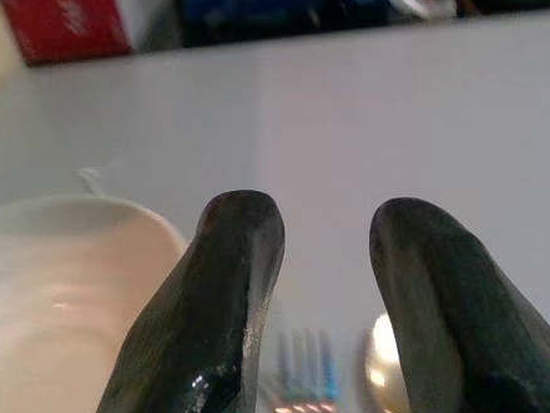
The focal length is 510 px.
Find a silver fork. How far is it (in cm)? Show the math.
Pixel: (308, 392)
Endpoints: (274, 401), (339, 398)
Apparent size = sqrt((339 - 274)^2 + (401 - 398)^2) = 65 px
Physical size ≈ 3.0 cm
Distance = focal length * physical size / apparent size = 510 * 3.0 / 65 = 23.5 cm
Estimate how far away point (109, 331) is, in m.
0.256
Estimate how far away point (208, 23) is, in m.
0.724
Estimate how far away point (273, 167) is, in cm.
40.0
